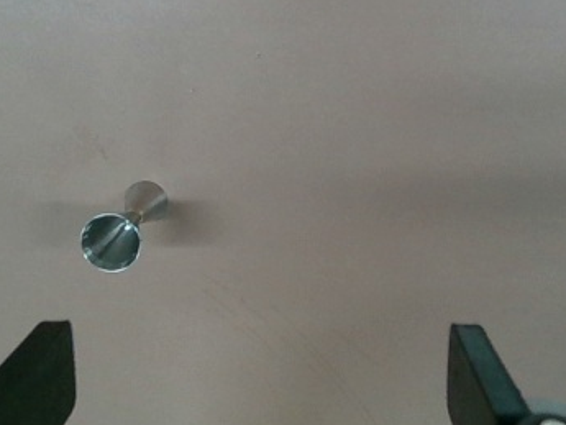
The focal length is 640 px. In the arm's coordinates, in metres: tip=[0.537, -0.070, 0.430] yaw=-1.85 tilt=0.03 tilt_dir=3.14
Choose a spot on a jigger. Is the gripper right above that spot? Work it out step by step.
Jigger: pixel (110, 238)
Spot straight below the gripper: (286, 135)
Gap right in the image ≈ -0.140 m
Gap up in the image ≈ -0.067 m
Image right, in the arm's axes = (cos(yaw), sin(yaw)) = (cos(-1.85), sin(-1.85)) = (-0.276, -0.961)
Image up, in the arm's axes = (-sin(yaw), cos(yaw)) = (0.961, -0.276)
Move = gap right × image right + gap up × image up = -0.140 × (-0.276, -0.961) + (-0.067) × (0.961, -0.276) = (-0.026, 0.153) m
New position = tip + move = (0.537, -0.070) + (-0.026, 0.153) = (0.511, 0.083) m
Distance to move = √((-0.026)² + 0.153²) = 0.155 m
Lined up (within 0.02 m)? 0.155 ≥ 0.02, so no
